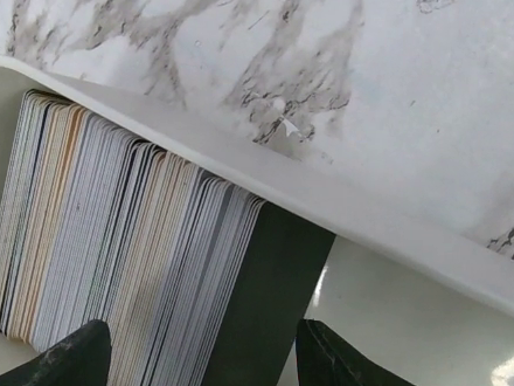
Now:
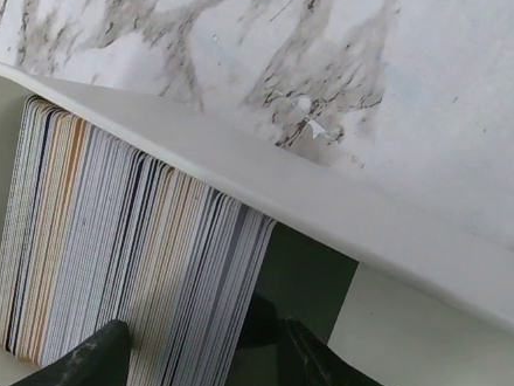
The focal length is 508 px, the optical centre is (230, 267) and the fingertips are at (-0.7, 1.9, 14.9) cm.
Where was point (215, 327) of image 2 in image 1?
[201, 301]
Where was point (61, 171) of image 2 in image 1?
[57, 159]
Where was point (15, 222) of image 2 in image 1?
[11, 208]
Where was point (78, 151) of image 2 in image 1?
[74, 140]
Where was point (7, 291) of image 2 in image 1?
[0, 275]
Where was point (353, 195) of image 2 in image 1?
[323, 184]
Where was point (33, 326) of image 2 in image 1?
[25, 305]
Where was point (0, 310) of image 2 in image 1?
out of view
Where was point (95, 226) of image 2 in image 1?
[89, 210]
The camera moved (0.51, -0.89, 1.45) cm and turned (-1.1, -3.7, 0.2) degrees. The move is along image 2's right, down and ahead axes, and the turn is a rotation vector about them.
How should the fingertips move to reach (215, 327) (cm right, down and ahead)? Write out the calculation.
Same point in image 1: (201, 301)
Lens distortion: small
With the camera's turn undone = (201, 301) rotated by (1.1, 3.7, -0.2) degrees = (234, 291)
Disparity in y = 291 − 327 = -36 px
Pixels from centre = 291 − 267 = 24 px
Depth = (focal length × move down − pixels from centre × move ahead) / disparity = (508 × (-0.89) − 24 × 1.45) / (-36) = (-452.12 − 34.8) / (-36) = -486.92 / (-36) = 13.5 cm
Right of the camera = (x − centre x) × depth / focal length = (215 − 230) × 13.5 / 508 = -0.4 cm
Down from the camera = (y − centre y) × depth / focal length = (327 − 267) × 13.5 / 508 = 1.6 cm
Offset = (right, down, depth) − fingertips = (-0.4, 1.6, 13.5) − (-0.7, 1.9, 14.9) = (0.3, -0.3, -1.4) cm
Would closing now pinch that exact spot? maybe
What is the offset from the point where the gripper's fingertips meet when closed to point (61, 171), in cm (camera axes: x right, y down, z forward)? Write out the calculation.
Same point in image 1: (57, 159)
Lens distortion: small
With the camera's turn undone = (57, 159) rotated by (1.1, 3.7, -0.2) degrees = (92, 152)
Disparity in x = 92 − 61 = 31 px
Pixels from centre = 92 − 230 = -138 px
Depth = (focal length × move right − pixels from centre × move ahead) / disparity = (508 × 0.51 − (-138) × 1.45) / 31 = (259.08 − (-200.1)) / 31 = 459.18 / 31 = 14.8 cm
Right of the camera = (x − centre x) × depth / focal length = (61 − 230) × 14.8 / 508 = -4.9 cm
Down from the camera = (y − centre y) × depth / focal length = (171 − 267) × 14.8 / 508 = -2.8 cm
Offset = (right, down, depth) − fingertips = (-4.9, -2.8, 14.8) − (-0.7, 1.9, 14.9) = (-4.2, -4.7, -0.1) cm
Would closing now pinch that exact spot? no
